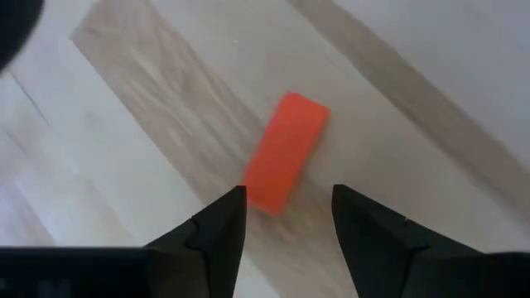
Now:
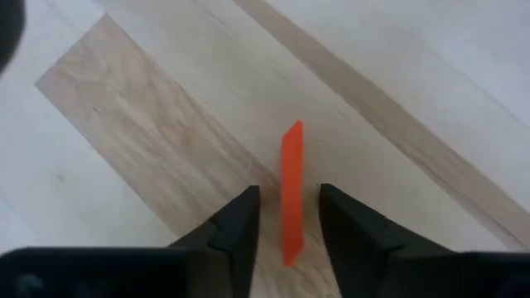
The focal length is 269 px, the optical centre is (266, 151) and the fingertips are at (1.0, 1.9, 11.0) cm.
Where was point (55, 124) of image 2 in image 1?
[87, 75]
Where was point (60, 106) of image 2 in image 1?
[90, 58]
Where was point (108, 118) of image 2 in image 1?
[125, 67]
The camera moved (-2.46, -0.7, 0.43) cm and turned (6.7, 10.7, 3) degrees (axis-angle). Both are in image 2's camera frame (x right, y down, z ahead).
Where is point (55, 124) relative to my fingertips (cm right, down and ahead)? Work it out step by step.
In image 1: (87, 75)
Lens distortion: small
With the camera's turn undone = (87, 75) rotated by (-6.7, -10.7, -3) degrees = (6, 111)
Shift in x = 6 - 55 = -49 px
Pixels from centre = 6 - 266 = -260 px
Depth = (focal length * move right - pixels from centre * move ahead) / shift = (269 * (-2.46) - (-260) * 0.43) / (-49) = (-661.74 - (-111.8)) / (-49) = -549.94 / (-49) = 11.2 cm
Right of the camera = (x - centre x) * depth / focal length = (55 - 266) * 11.2 / 269 = -8.8 cm
Down from the camera = (y - centre y) * depth / focal length = (124 - 151) * 11.2 / 269 = -1.1 cm
Offset = (right, down, depth) - fingertips = (-8.8, -1.1, 11.2) - (1.0, 1.9, 11.0) = (-9.8, -3.0, 0.2) cm
Between the fingers? no
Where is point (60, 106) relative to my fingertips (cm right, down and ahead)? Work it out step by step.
In image 1: (90, 58)
Lens distortion: small
With the camera's turn undone = (90, 58) rotated by (-6.7, -10.7, -3) degrees = (11, 92)
Shift in x = 11 - 60 = -49 px
Pixels from centre = 11 - 266 = -255 px
Depth = (focal length * move right - pixels from centre * move ahead) / shift = (269 * (-2.46) - (-255) * 0.43) / (-49) = (-661.74 - (-109.65)) / (-49) = -552.09 / (-49) = 11.3 cm
Right of the camera = (x - centre x) * depth / focal length = (60 - 266) * 11.3 / 269 = -8.7 cm
Down from the camera = (y - centre y) * depth / focal length = (106 - 151) * 11.3 / 269 = -1.9 cm
Offset = (right, down, depth) - fingertips = (-8.7, -1.9, 11.3) - (1.0, 1.9, 11.0) = (-9.7, -3.8, 0.3) cm
Between the fingers? no
